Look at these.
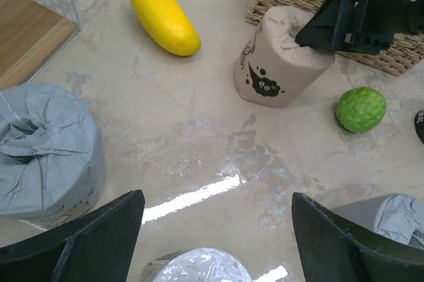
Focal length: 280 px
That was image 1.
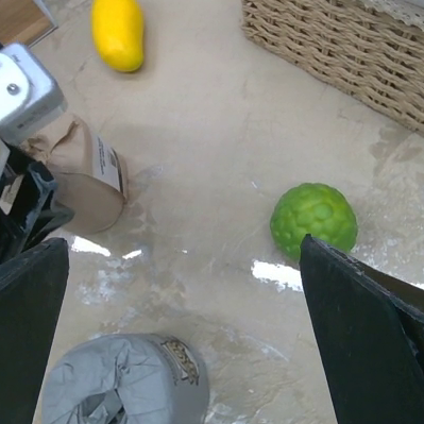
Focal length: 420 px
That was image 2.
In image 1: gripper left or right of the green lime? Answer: Left
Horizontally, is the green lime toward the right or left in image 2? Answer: Right
